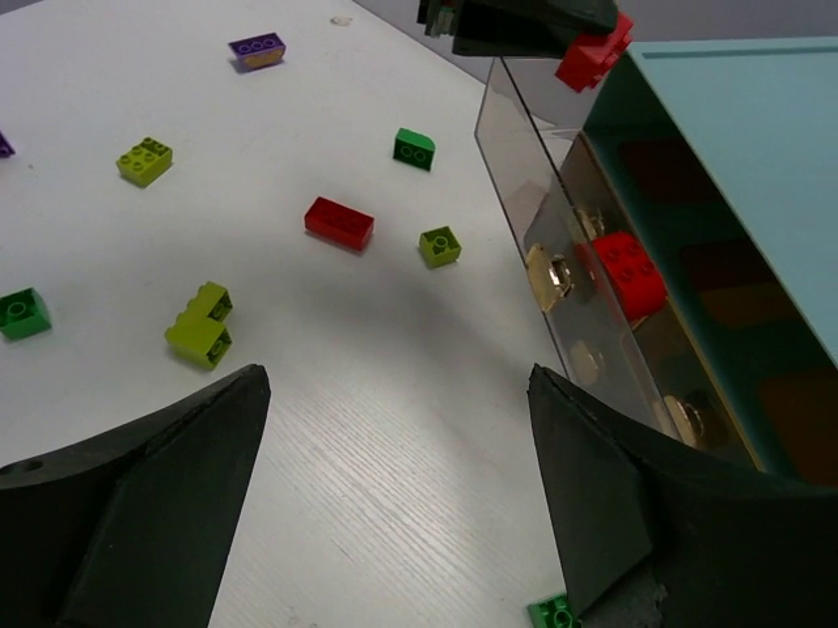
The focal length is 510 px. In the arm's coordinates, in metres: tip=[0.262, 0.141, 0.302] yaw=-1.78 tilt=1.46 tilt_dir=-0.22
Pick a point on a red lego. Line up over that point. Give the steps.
Red lego: pixel (592, 55)
Spot straight below the gripper: (358, 543)
Gap right in the image ≈ 0.099 m
Gap up in the image ≈ 0.200 m
Image right, in the arm's axes = (cos(yaw), sin(yaw)) = (cos(-1.78), sin(-1.78)) = (-0.208, -0.978)
Image up, in the arm's axes = (-sin(yaw), cos(yaw)) = (0.978, -0.208)
Move = gap right * image right + gap up * image up = 0.099 * (-0.208, -0.978) + 0.200 * (0.978, -0.208) = (0.175, -0.138) m
New position = tip + move = (0.262, 0.141) + (0.175, -0.138) = (0.437, 0.003) m
Distance to move = sqrt(0.175^2 + (-0.138)^2) = 0.223 m
Already lined up (within 0.02 m)? 0.223 >= 0.02, so no
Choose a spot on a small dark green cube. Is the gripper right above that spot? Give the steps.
Small dark green cube: pixel (24, 317)
Spot straight below the gripper: (358, 543)
Gap right in the image ≈ -0.294 m
Gap up in the image ≈ 0.163 m
Image right, in the arm's axes = (cos(yaw), sin(yaw)) = (cos(-1.78), sin(-1.78)) = (-0.208, -0.978)
Image up, in the arm's axes = (-sin(yaw), cos(yaw)) = (0.978, -0.208)
Move = gap right * image right + gap up * image up = -0.294 * (-0.208, -0.978) + 0.163 * (0.978, -0.208) = (0.221, 0.254) m
New position = tip + move = (0.262, 0.141) + (0.221, 0.254) = (0.483, 0.395) m
Distance to move = sqrt(0.221^2 + 0.254^2) = 0.337 m
Lined up (within 0.02 m)? 0.337 >= 0.02, so no
